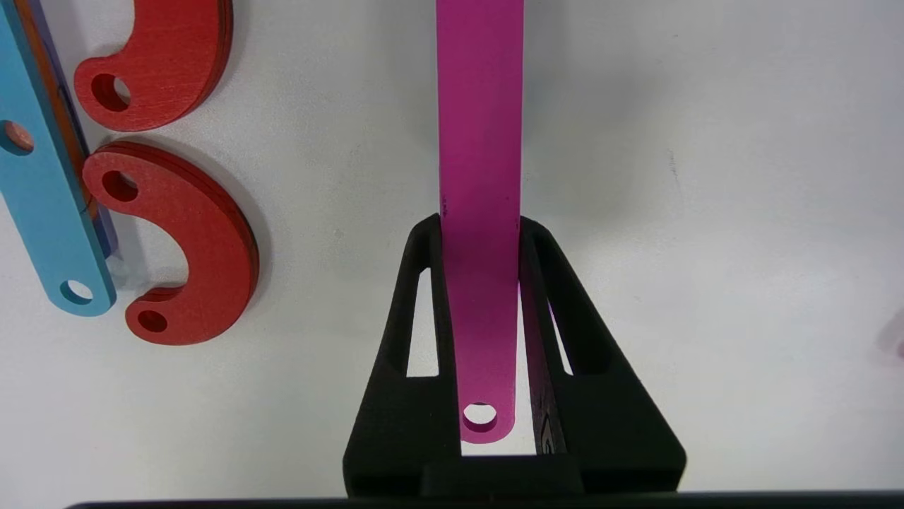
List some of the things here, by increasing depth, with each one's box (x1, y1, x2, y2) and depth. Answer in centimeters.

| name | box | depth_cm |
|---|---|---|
| red curved wooden piece | [74, 0, 232, 131] | 11.4 |
| light blue wooden strip | [0, 0, 115, 316] | 12.9 |
| red curved wooden piece | [83, 141, 259, 345] | 13.2 |

